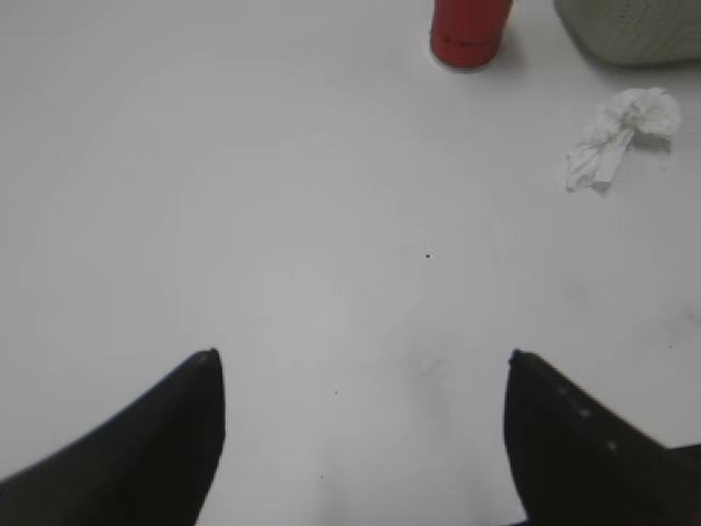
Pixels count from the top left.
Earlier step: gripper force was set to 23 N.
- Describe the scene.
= A mostly bare white surface fills the view, with the base of a red cylindrical object at the top and part of a grey-green container in the top right corner. A crumpled white piece of tissue or paper lies below the container. Two dark gripper fingers reach in from the bottom corners.
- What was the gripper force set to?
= 23 N
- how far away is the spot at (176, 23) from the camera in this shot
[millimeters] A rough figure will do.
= 451
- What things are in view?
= Red cylindrical object, crumpled white tissue, grey-green container, white surface, dark gripper fingers
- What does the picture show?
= A gripper's view of a white surface with a red cylindrical object, a crumpled white tissue or paper and part of a grey-green container near the top.
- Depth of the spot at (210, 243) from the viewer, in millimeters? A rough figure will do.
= 360
